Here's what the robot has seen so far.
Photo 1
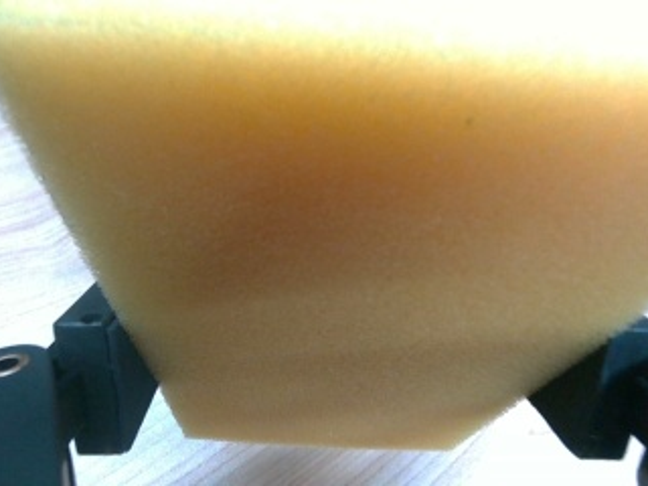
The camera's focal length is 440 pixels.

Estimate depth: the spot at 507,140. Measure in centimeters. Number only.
3.8
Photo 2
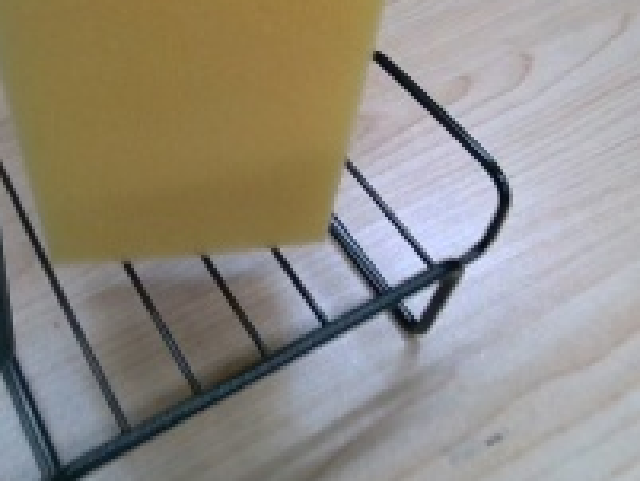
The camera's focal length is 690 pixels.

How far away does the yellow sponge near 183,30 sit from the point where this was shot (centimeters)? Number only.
12.3
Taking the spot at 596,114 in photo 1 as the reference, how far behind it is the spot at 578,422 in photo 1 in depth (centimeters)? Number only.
4.1
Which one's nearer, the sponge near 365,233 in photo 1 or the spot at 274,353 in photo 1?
sponge near 365,233 in photo 1
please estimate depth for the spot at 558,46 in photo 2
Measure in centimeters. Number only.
30.0
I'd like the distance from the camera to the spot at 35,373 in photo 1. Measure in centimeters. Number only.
6.0
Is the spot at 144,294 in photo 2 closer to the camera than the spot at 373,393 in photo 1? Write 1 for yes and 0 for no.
0
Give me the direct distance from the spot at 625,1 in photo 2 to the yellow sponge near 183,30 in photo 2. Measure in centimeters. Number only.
27.3
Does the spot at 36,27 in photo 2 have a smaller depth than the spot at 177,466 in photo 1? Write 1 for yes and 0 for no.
1
